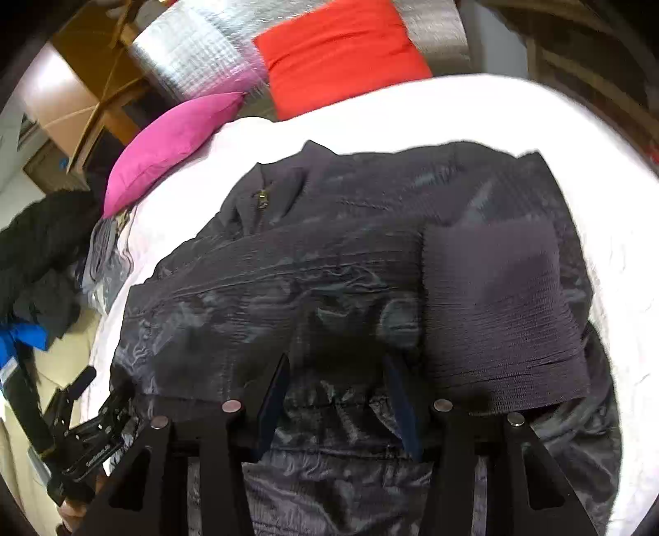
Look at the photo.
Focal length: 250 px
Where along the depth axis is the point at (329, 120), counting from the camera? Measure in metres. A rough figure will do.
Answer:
0.36
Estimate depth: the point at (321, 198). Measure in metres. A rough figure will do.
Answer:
0.23
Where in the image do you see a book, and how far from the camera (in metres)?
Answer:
Book not found.
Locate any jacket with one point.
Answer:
(288, 280)
